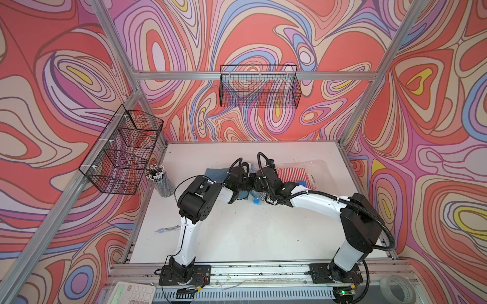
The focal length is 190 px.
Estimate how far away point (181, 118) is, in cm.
112.5
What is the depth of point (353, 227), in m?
0.454
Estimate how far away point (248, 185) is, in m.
0.887
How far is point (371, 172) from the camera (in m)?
0.980
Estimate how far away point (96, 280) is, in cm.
68.8
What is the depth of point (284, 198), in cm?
62.8
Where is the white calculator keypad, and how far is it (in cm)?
(123, 290), 69.1 cm
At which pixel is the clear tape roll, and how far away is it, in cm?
(396, 289), 72.2 cm
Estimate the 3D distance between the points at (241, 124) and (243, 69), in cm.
33.7
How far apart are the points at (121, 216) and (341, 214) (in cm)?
89.0
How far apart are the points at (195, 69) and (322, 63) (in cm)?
61.3
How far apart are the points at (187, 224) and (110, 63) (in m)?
0.749
